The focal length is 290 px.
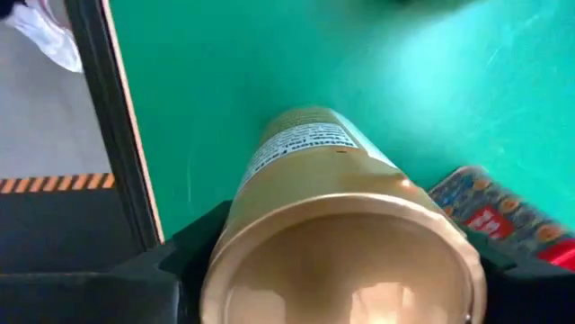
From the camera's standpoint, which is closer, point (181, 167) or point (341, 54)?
point (341, 54)

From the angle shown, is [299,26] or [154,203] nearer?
[299,26]

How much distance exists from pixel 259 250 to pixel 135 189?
0.15 metres

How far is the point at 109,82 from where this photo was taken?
16.1 cm

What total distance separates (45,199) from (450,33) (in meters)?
1.54

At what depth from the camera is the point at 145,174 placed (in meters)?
0.18

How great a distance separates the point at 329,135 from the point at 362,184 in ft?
0.13

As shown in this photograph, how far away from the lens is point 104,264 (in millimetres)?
1274

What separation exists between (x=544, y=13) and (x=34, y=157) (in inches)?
61.43

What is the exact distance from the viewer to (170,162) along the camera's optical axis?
0.581 feet

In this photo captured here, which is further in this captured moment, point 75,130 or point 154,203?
point 75,130

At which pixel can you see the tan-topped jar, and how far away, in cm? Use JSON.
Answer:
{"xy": [314, 171], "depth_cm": 7.1}

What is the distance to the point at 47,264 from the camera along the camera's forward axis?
4.297ft

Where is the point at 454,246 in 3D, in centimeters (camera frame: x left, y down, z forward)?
(-3.6, 1.8, 6.3)

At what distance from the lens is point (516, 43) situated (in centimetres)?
14.2

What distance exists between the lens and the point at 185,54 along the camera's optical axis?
156 millimetres

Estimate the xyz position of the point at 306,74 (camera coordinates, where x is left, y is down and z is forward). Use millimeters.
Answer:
(-10, -47, 155)

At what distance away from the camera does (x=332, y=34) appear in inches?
5.80
